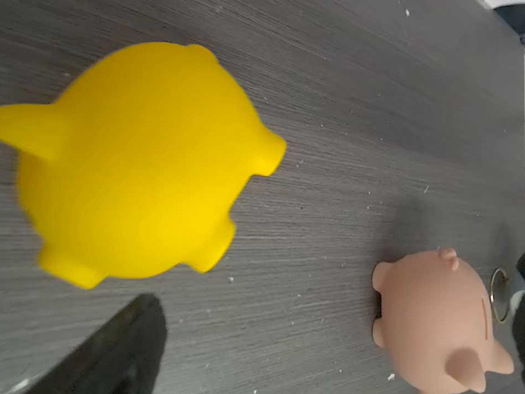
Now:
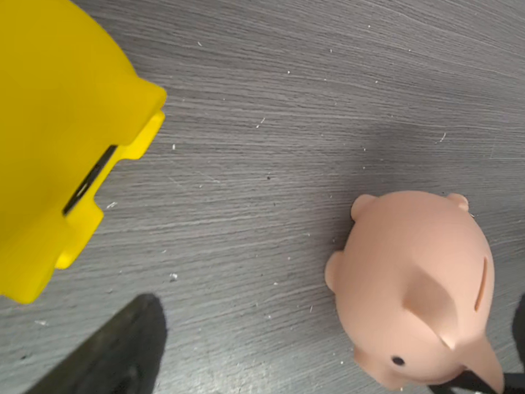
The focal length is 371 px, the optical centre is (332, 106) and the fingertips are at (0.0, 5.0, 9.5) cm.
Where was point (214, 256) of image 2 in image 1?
[259, 266]
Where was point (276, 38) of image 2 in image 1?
[316, 99]
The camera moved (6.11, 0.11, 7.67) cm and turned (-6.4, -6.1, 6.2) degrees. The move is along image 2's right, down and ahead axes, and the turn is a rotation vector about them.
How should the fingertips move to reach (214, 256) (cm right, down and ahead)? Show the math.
Same point in image 1: (259, 266)
Lens distortion: small
Without the rotation = (259, 266) rotated by (6.4, 6.1, -6.2) degrees = (316, 222)
Shift in x = 316 − 214 = 102 px
Pixels from centre = 316 − 332 = -16 px
Depth = (focal length × move right − pixels from centre × move ahead) ÷ shift = (371 × 6.11 − (-16) × 7.67) ÷ 102 = (2266.81 − (-122.72)) ÷ 102 = 2389.53 ÷ 102 = 23.4 cm
Right of the camera ≈ -7.5 cm
Down from the camera ≈ 8.9 cm
From the fingertips = (right, down, depth) − fingertips = (-7.5, 8.9, 23.4) − (0.0, 5.0, 9.5) = (-7.5, 3.9, 13.9) cm
Would the fingertips close on that exact spot? no
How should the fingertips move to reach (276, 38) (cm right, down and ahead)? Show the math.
Same point in image 1: (316, 99)
Lens distortion: small
Without the rotation = (316, 99) rotated by (6.4, 6.1, -6.2) degrees = (353, 57)
Shift in x = 353 − 276 = 77 px
Pixels from centre = 353 − 332 = 21 px
Depth = (focal length × move right − pixels from centre × move ahead) ÷ shift = (371 × 6.11 − 21 × 7.67) ÷ 77 = (2266.81 − 161.07) ÷ 77 = 2105.74 ÷ 77 = 27.3 cm
Right of the camera ≈ -4.1 cm
Down from the camera ≈ -4.7 cm
From the fingertips = (right, down, depth) − fingertips = (-4.1, -4.7, 27.3) − (0.0, 5.0, 9.5) = (-4.1, -9.7, 17.8) cm
Would the fingertips close on that exact spot? no
